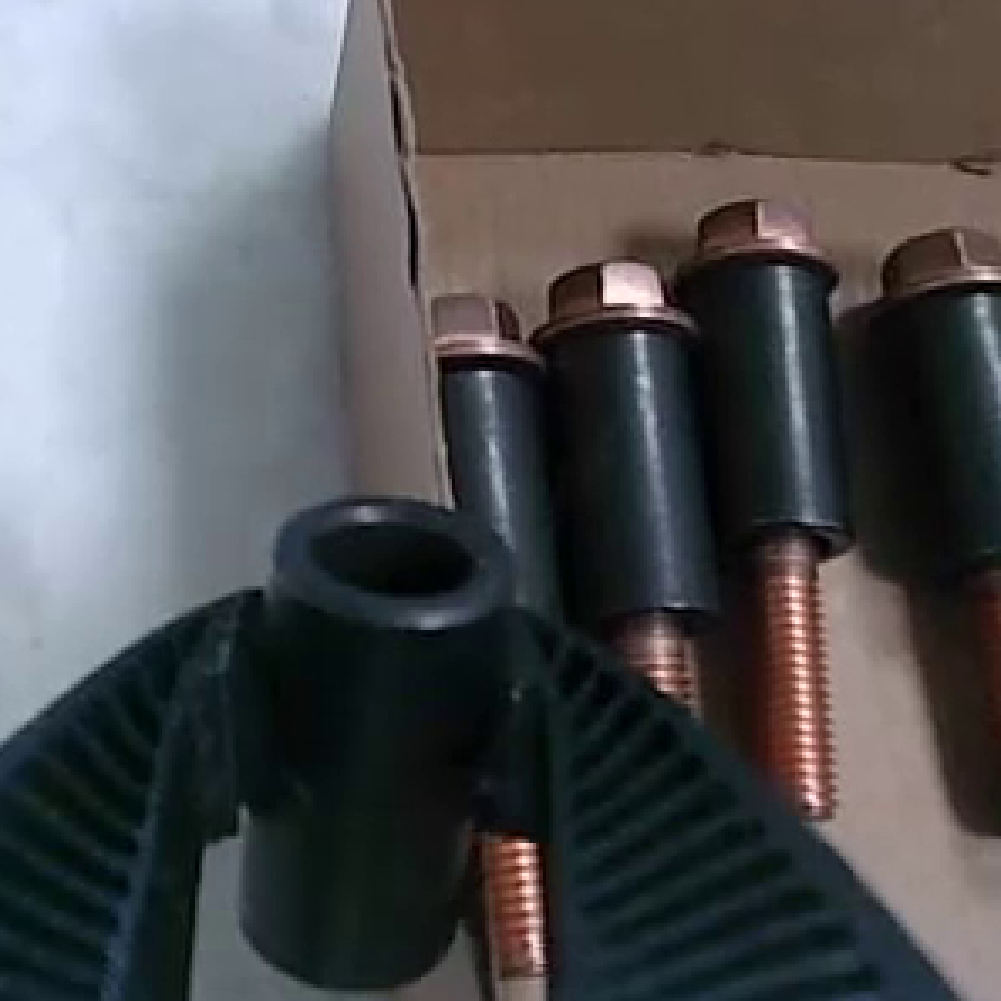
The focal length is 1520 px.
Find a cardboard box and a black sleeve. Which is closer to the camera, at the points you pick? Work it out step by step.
Cardboard box: pixel (861, 8), depth ≈ 19.2 cm
Black sleeve: pixel (362, 753), depth ≈ 12.0 cm
Compare the depths: 12.0 < 19.2
Answer: black sleeve
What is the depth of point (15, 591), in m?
0.176
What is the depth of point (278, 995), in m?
0.164
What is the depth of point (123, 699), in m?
0.115
